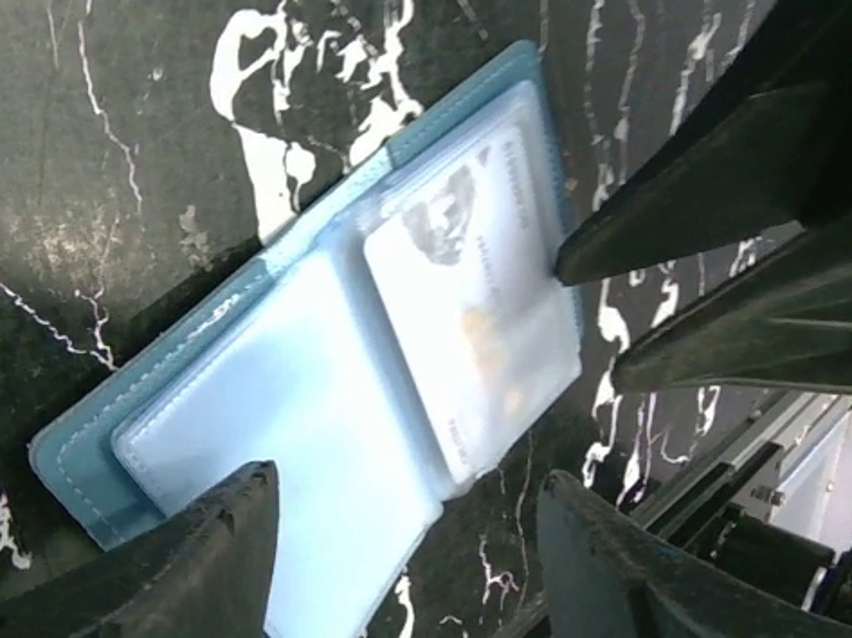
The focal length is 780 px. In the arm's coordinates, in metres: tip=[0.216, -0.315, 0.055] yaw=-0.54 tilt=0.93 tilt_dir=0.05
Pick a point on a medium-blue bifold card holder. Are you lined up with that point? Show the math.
Medium-blue bifold card holder: at (375, 357)
Spot straight below the gripper: (289, 432)
Error right in the picture ≈ 0.025 m
Error up in the picture ≈ 0.010 m
Picture right, in the arm's axes = (cos(yaw), sin(yaw)) = (cos(-0.54), sin(-0.54)) = (0.858, -0.514)
Picture up, in the arm's axes = (-sin(yaw), cos(yaw)) = (0.514, 0.858)
Move = error right × picture right + error up × picture up = 0.025 × (0.858, -0.514) + 0.010 × (0.514, 0.858) = (0.027, -0.004) m
New position = tip + move = (0.216, -0.315) + (0.027, -0.004) = (0.243, -0.319) m
Distance to move = √(0.027² + (-0.004)²) = 0.027 m
Lined up (within 0.02 m)? 0.027 ≥ 0.02, so no
